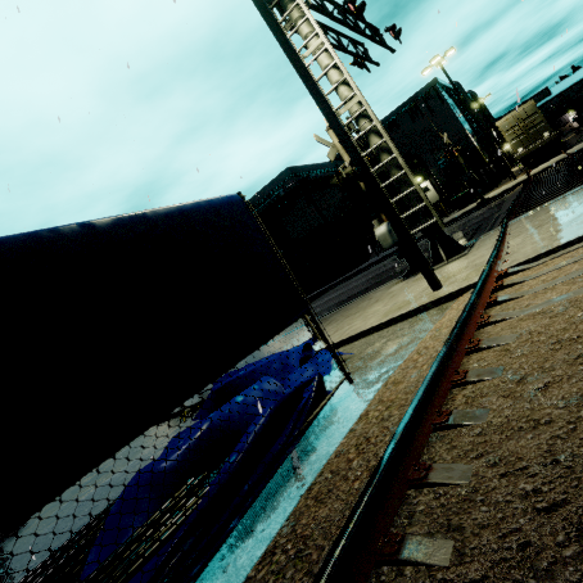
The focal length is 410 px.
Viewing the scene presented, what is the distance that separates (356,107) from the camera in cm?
1058

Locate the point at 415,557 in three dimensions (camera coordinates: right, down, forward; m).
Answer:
(0.60, 1.30, 2.17)

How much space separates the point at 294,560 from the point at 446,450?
1234mm

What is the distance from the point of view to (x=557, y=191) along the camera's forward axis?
1279cm

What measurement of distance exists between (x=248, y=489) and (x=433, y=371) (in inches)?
84.7

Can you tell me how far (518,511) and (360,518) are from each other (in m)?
0.78

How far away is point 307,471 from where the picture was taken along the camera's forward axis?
4222mm

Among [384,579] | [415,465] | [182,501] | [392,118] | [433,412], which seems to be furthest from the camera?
[392,118]

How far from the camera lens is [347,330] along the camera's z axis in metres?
9.53

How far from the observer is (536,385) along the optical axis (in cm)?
314

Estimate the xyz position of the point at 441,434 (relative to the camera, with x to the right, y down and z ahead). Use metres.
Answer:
(1.09, 1.04, 3.17)

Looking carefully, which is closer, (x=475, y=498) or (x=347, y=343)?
(x=475, y=498)

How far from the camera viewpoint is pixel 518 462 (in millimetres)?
2470

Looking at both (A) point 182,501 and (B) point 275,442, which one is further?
(B) point 275,442

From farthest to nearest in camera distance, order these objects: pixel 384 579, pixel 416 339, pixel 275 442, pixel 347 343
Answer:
pixel 347 343
pixel 416 339
pixel 275 442
pixel 384 579

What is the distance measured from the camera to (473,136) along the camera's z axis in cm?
6059

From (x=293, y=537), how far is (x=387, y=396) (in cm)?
205

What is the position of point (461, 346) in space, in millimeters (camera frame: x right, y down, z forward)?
(1772, 553, 4468)

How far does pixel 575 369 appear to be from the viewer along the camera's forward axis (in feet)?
10.0

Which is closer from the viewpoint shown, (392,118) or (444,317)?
(444,317)

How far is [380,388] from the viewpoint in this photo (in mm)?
5280

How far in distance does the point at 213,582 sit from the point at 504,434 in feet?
7.95

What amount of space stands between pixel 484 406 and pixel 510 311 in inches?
82.2
